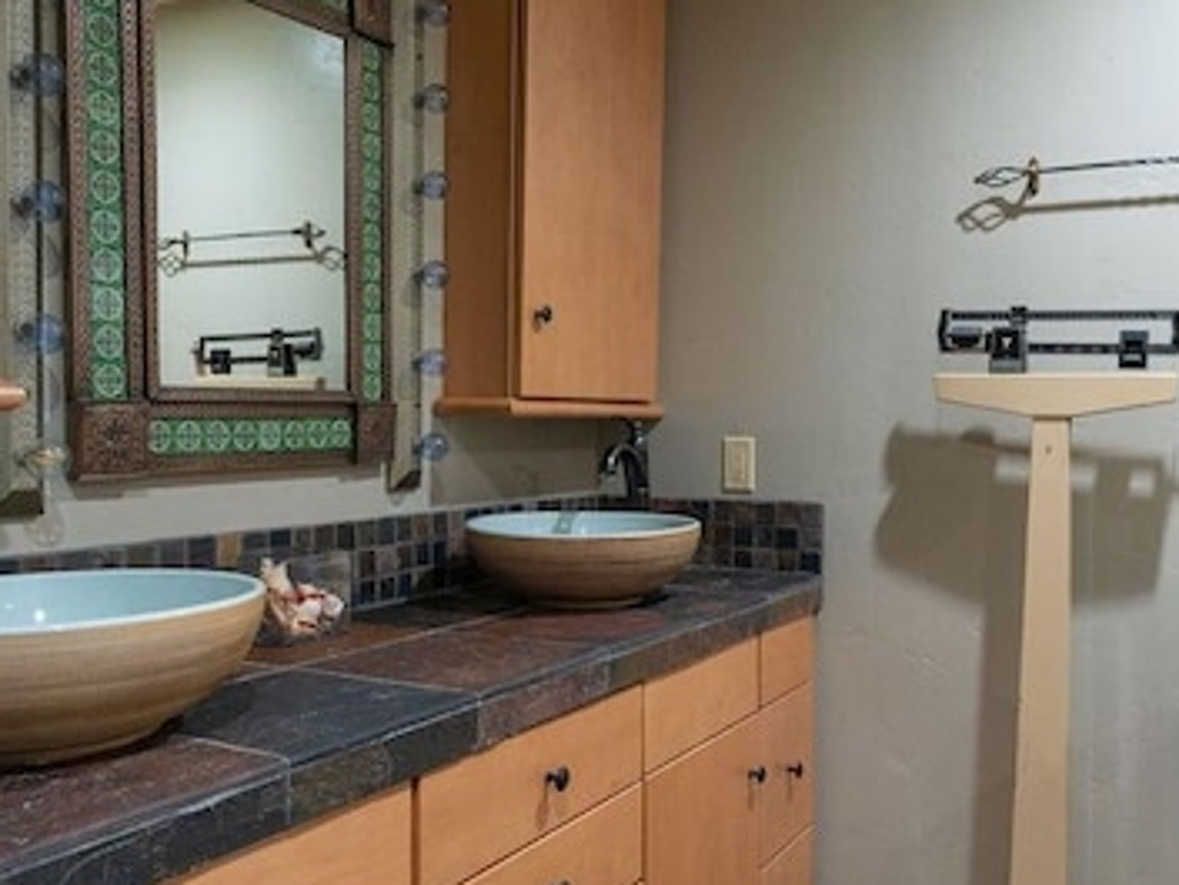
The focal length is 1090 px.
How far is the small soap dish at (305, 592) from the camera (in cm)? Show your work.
Opposite edges: (257, 571), (354, 571)
Physical size: about 14.0 cm
Size in the image = 354 - 257 = 97 px
Depth = focal length * physical size / size in the image = 1090 * 14.0 / 97 = 157.3 cm
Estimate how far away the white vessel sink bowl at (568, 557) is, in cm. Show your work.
Opposite edges: (463, 545), (701, 545)
Physical size: about 39.1 cm
Size in the image = 701 - 463 = 238 px
Depth = focal length * physical size / size in the image = 1090 * 39.1 / 238 = 179.1 cm
